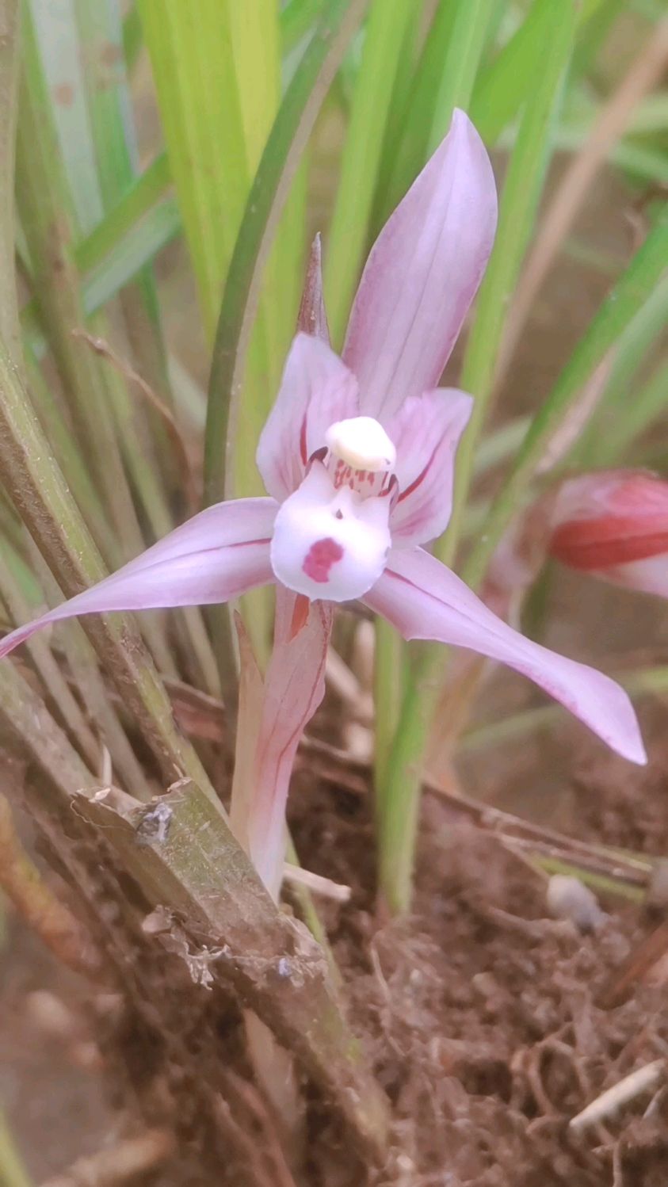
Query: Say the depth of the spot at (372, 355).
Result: 4.7 inches
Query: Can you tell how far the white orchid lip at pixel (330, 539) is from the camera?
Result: 4.2 inches
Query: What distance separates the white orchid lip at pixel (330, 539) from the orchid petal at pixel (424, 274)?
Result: 1.1 inches
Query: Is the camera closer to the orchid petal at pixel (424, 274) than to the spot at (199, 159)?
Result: Yes
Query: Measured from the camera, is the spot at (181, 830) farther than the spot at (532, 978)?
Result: No
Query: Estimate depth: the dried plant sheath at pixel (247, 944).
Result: 4.9 inches
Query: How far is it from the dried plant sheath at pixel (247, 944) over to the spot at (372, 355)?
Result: 2.4 inches
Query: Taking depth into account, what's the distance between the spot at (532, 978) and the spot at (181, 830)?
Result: 3.2 inches
